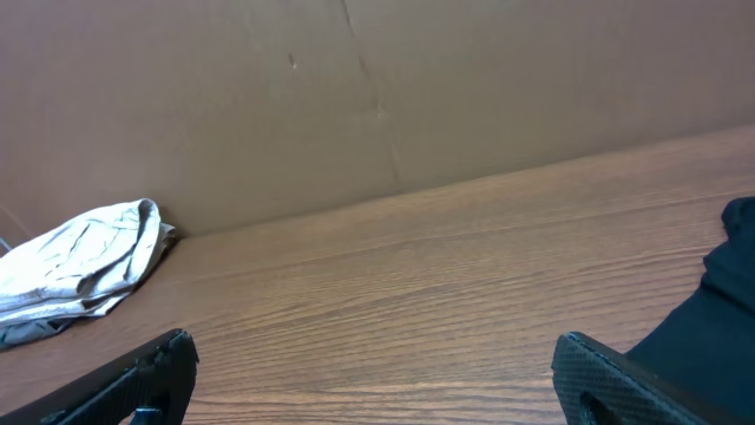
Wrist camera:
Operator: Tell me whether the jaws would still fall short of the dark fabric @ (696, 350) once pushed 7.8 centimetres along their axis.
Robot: Yep.
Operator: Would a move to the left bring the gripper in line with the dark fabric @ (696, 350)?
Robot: Nope.
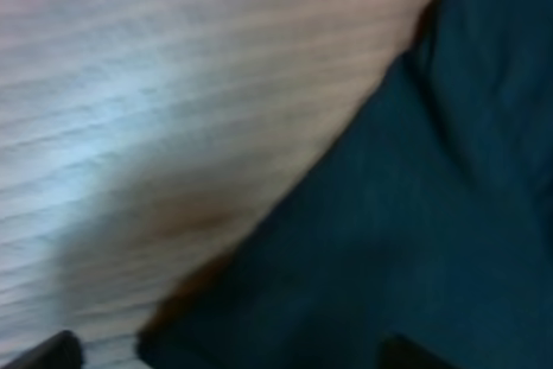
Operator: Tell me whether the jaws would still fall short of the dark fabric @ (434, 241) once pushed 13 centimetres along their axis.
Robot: Nope.
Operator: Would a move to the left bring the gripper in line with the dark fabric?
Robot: Nope.
